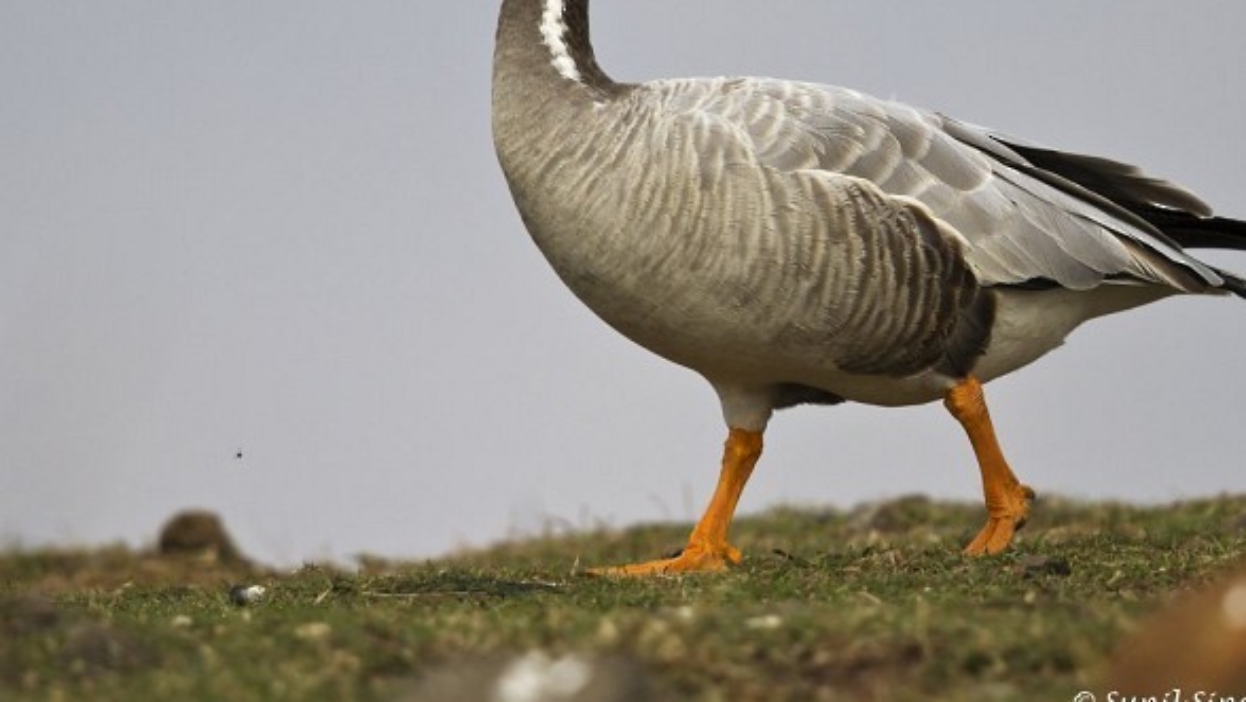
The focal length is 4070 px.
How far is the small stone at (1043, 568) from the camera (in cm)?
2017.2
